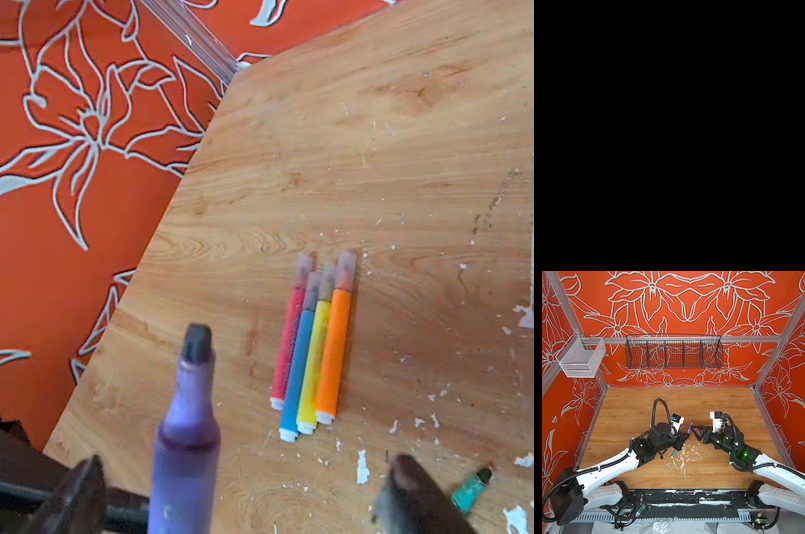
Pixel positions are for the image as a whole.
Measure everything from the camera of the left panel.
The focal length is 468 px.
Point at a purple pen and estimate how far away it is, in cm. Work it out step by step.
Position in the image: (182, 461)
Edge pixels: (152, 476), (216, 483)
Size in pixels = sqrt((216 - 152)^2 + (483 - 476)^2) = 64 px
Real size: about 1.4 cm
Depth = focal length * real size / size in pixels = 468 * 1.4 / 64 = 10.2 cm
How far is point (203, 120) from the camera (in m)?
0.870
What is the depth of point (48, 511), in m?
0.077
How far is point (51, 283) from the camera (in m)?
0.700
